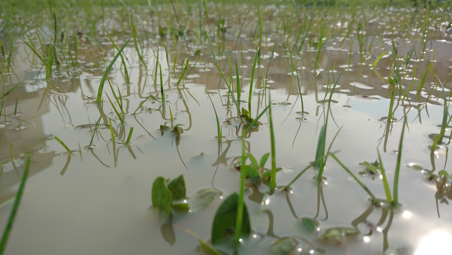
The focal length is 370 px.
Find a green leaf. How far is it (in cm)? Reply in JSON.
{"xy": [229, 220], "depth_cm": 20.3}
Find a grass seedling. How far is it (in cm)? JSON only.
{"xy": [241, 198], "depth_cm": 18.5}
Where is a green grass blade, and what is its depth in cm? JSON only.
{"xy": [251, 81], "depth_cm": 32.1}
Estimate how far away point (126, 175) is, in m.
0.255
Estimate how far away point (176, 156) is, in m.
0.277
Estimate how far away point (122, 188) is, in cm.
24.3
